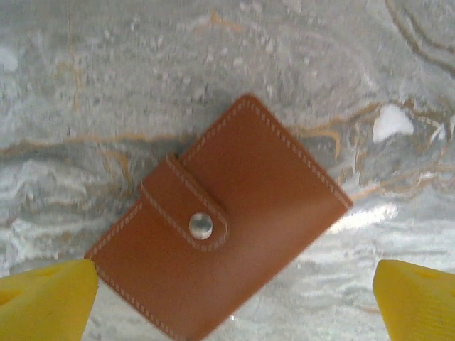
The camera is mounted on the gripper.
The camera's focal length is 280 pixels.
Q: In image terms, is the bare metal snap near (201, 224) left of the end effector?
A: yep
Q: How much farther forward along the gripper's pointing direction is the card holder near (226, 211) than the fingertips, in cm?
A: About 3 centimetres.
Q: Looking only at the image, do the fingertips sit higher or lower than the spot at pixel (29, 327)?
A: In the image, the fingertips appear higher than the spot at pixel (29, 327).
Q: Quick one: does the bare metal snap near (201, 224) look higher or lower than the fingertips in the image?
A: The bare metal snap near (201, 224) is higher in the image.
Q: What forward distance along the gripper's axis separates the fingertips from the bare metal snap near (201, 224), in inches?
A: Close to 1 inch.
